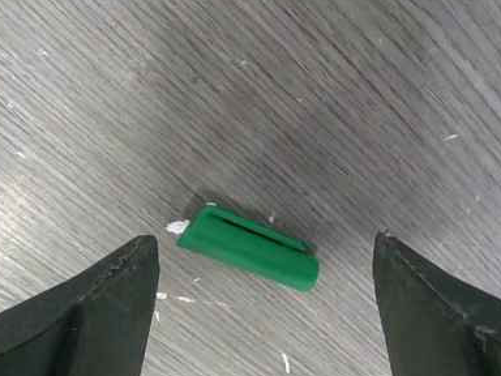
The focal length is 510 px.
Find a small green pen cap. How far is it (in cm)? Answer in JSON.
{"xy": [218, 234], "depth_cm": 14.8}
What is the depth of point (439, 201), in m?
0.148
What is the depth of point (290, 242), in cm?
15.2
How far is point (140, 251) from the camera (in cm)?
12.9
